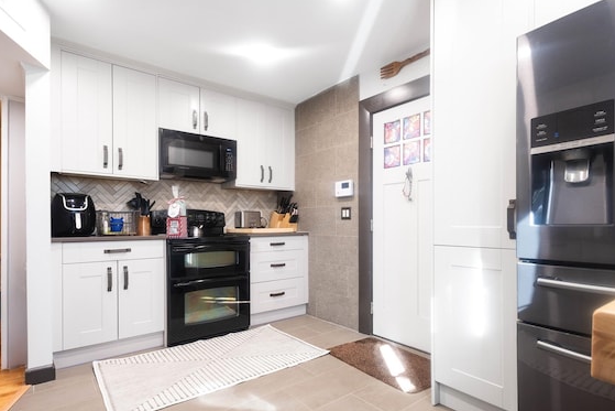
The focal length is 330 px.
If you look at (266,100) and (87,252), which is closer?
(87,252)

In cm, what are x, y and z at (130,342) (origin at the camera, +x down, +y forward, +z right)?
(107, 250, -140)

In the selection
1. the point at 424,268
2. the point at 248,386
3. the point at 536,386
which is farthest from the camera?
the point at 424,268

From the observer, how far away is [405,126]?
275cm

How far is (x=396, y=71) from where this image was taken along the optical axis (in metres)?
2.74

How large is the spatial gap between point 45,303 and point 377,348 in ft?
7.85

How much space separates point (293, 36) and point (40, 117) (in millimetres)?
1799

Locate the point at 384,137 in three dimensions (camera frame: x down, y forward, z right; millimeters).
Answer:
(-603, 2913, 675)

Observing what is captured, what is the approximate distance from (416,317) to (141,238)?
7.47ft

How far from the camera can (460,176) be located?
5.67ft

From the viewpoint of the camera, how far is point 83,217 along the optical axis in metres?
2.38

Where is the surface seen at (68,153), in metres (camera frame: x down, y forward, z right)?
(-0.39, 2.41, -1.82)

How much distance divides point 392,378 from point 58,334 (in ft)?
7.46

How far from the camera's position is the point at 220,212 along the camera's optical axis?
346 cm

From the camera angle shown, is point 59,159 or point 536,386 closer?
point 536,386

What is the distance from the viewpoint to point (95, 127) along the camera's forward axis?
2525 mm

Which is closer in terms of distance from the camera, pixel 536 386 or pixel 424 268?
pixel 536 386

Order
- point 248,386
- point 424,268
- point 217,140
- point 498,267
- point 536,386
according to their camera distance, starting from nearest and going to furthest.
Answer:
point 536,386 < point 498,267 < point 248,386 < point 424,268 < point 217,140

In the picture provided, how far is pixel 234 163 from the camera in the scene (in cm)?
327

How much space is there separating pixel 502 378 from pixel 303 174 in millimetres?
2606

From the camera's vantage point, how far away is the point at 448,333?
1.77 m

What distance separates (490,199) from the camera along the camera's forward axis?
161cm

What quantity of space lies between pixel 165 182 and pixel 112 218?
607 mm
